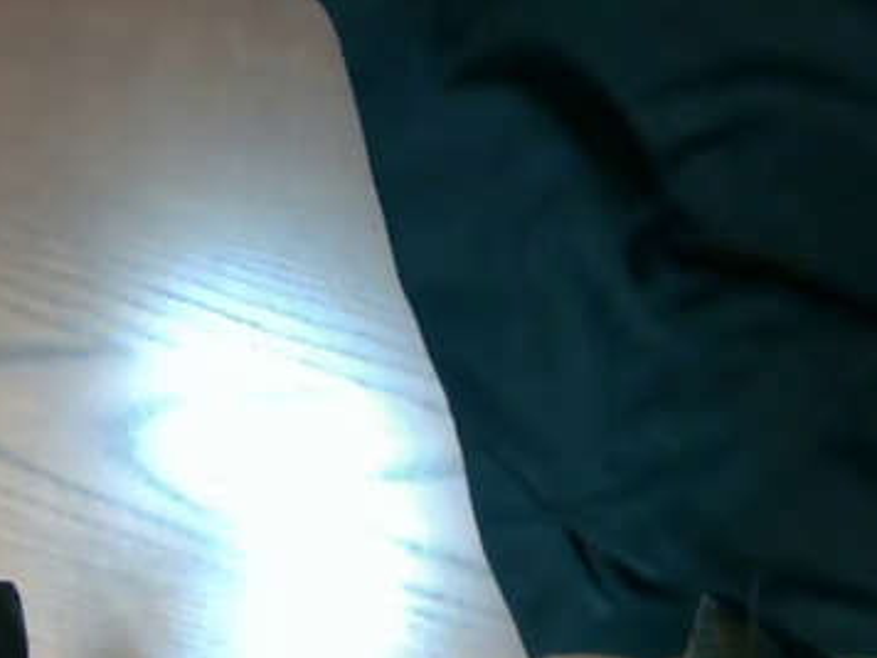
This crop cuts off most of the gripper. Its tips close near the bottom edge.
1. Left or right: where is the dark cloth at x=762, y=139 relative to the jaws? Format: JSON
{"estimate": "right"}
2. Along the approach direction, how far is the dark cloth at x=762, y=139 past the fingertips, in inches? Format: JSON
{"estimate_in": 8.6}
